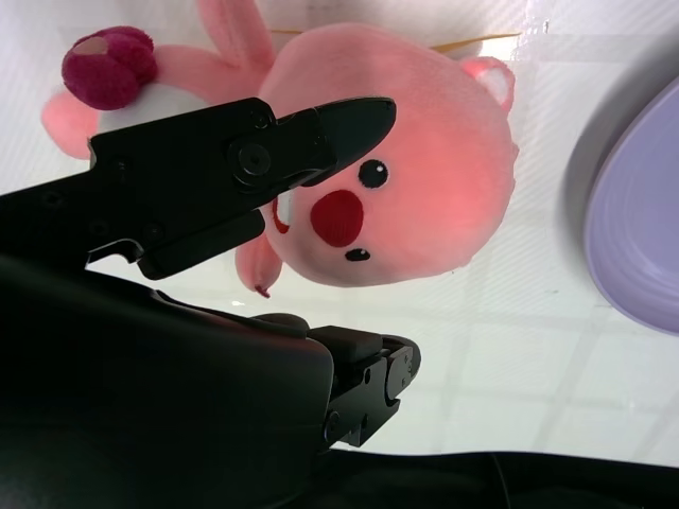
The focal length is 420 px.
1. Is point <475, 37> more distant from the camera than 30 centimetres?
No.
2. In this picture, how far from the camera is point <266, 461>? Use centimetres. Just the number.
7.6
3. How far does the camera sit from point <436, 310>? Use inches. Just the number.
12.2
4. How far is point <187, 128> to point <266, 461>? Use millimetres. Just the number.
62
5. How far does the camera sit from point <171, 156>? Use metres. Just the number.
0.074
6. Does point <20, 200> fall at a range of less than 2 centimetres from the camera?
No.
